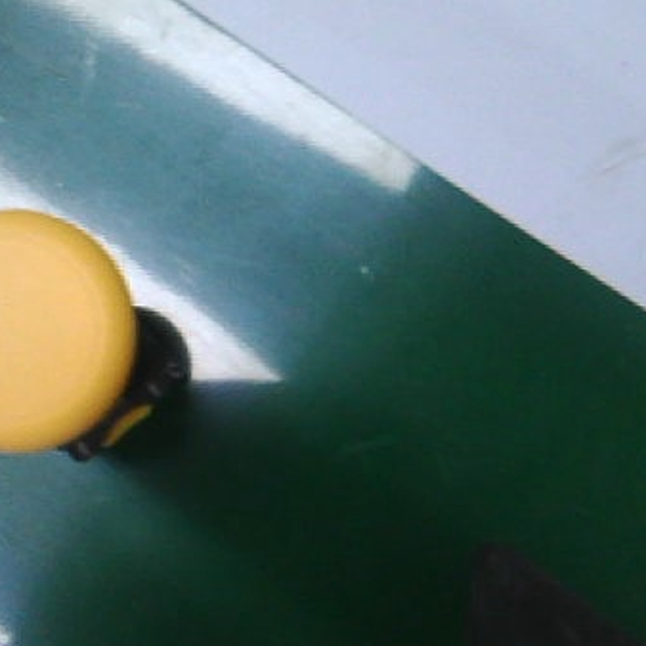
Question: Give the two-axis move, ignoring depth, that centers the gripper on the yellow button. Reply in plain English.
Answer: Translate 1.1 inches left and 1.4 inches up.

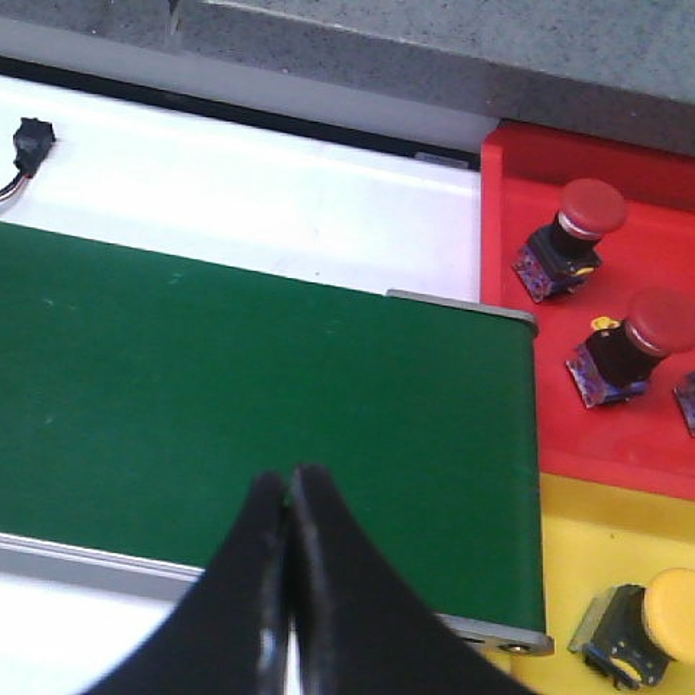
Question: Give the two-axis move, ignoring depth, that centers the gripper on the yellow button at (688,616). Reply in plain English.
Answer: Translate 6.1 inches right and 5.3 inches down.

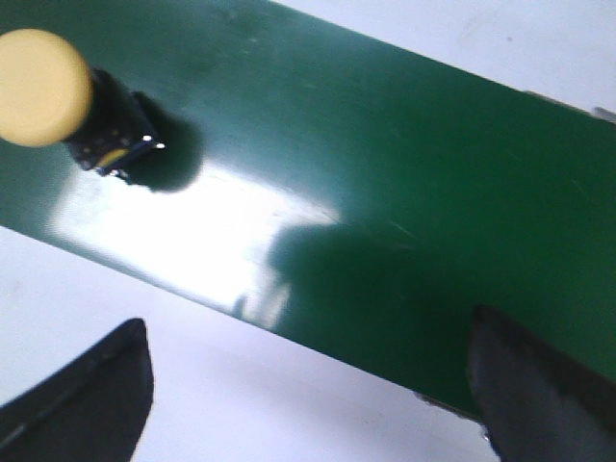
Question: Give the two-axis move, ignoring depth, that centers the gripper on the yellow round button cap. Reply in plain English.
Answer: Translate 3.4 inches left and 2.3 inches up.

